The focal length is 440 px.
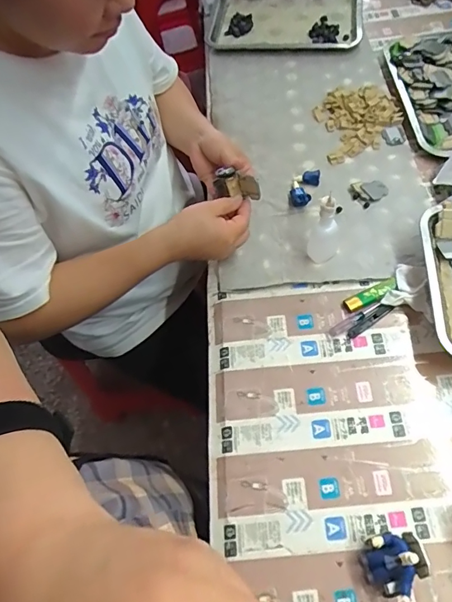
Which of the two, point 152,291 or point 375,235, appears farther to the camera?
point 152,291

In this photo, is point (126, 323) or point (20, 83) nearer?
point (20, 83)

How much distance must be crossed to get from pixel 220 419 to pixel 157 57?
526 millimetres

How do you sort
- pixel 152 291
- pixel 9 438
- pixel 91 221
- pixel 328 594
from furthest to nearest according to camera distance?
pixel 152 291, pixel 91 221, pixel 328 594, pixel 9 438

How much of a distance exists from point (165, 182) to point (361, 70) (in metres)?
0.429

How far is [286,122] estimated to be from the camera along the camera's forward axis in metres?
0.734

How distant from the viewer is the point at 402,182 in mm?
647

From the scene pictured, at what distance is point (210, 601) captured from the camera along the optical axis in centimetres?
16.6

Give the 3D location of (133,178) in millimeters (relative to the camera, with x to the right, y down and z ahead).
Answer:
(-123, -167, 598)

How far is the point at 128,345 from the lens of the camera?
775 millimetres

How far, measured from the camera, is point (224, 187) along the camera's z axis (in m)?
0.608

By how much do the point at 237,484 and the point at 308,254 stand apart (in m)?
0.300

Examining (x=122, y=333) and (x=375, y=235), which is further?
(x=122, y=333)

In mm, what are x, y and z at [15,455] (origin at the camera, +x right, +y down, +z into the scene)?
(-102, 75, 233)

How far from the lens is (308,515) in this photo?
1.513ft

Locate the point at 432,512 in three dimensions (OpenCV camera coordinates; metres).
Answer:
(0.208, 0.211, 0.447)

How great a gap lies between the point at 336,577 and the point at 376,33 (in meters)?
0.886

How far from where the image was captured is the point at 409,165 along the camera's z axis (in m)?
0.658

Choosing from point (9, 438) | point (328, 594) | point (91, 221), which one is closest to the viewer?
point (9, 438)

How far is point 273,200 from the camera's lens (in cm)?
67.6

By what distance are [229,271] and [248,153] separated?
22.8 cm

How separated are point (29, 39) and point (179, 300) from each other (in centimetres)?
44.5

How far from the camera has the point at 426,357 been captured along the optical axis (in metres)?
0.519
